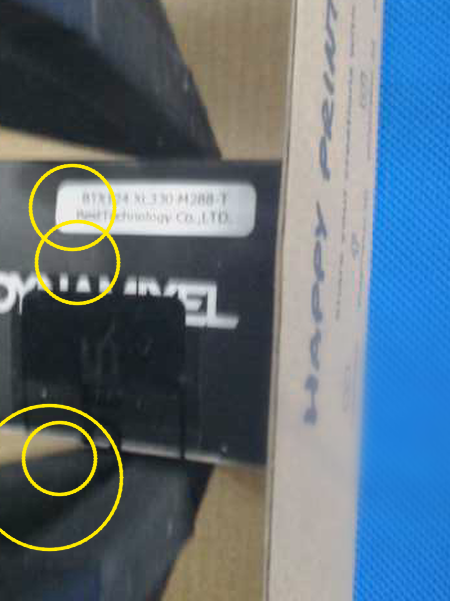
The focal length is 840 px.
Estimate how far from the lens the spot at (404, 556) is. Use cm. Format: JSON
{"estimate_cm": 16.6}

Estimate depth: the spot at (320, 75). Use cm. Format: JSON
{"estimate_cm": 12.1}

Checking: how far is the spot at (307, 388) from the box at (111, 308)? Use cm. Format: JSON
{"estimate_cm": 3.3}

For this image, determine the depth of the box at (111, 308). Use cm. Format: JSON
{"estimate_cm": 13.0}

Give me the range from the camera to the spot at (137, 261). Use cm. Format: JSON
{"estimate_cm": 12.9}

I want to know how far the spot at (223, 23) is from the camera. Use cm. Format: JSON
{"estimate_cm": 17.7}

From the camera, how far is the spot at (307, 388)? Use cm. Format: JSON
{"estimate_cm": 12.3}

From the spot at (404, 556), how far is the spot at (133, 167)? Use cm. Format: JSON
{"estimate_cm": 9.3}

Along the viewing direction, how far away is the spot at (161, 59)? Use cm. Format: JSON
{"estimate_cm": 11.6}

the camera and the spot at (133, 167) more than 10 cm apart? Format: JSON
{"estimate": true}

